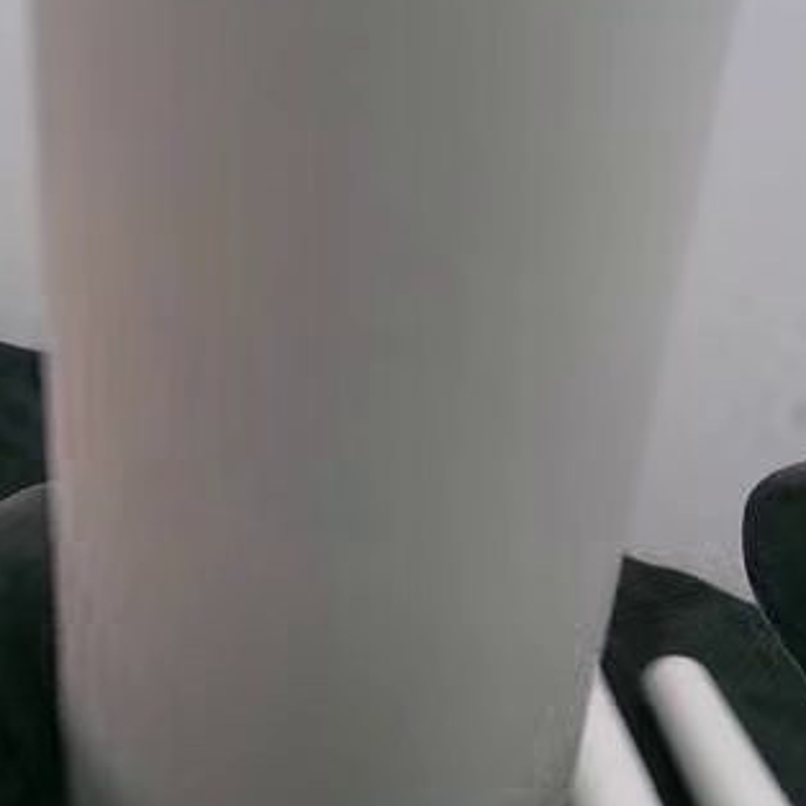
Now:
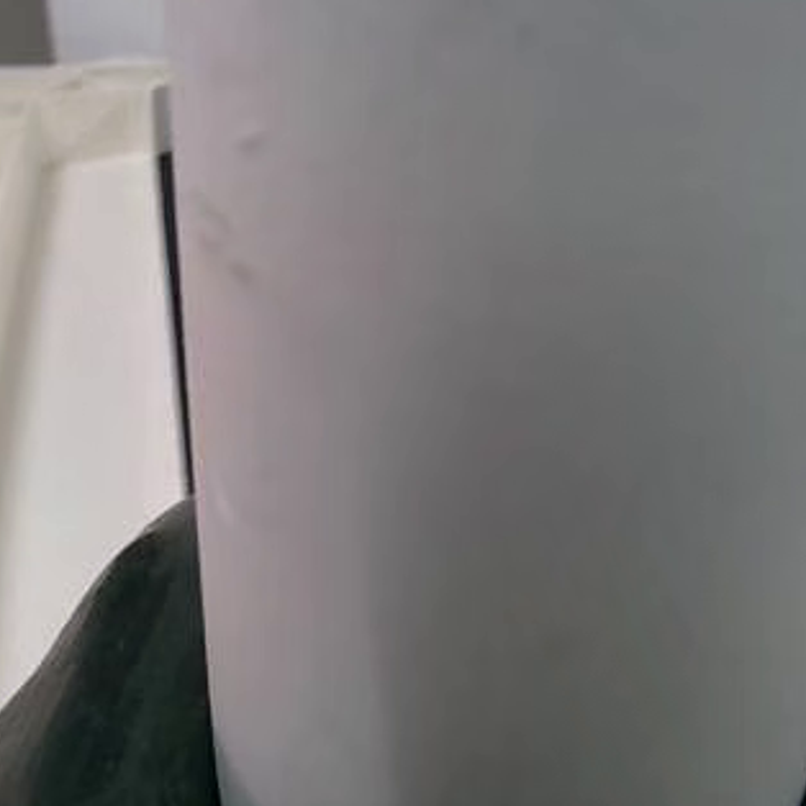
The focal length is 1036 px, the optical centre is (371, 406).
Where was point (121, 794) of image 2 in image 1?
on the gripper
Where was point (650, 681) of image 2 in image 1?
out of view
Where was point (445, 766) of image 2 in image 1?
out of view
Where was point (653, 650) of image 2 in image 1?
out of view
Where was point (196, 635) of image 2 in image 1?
on the gripper
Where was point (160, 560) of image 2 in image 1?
on the gripper
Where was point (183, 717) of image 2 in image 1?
on the gripper
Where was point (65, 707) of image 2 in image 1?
on the gripper
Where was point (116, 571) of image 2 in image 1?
on the gripper
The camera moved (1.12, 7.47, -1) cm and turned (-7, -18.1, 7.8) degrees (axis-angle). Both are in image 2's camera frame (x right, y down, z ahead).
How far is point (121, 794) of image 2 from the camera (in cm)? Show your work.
Same point in image 1: it moves with the camera, so can't triangulate
Estimated depth ~ 5.6 cm
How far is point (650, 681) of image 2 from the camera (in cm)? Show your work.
Same point in image 1: out of view, so can't triangulate
Estimated depth ~ 5.3 cm
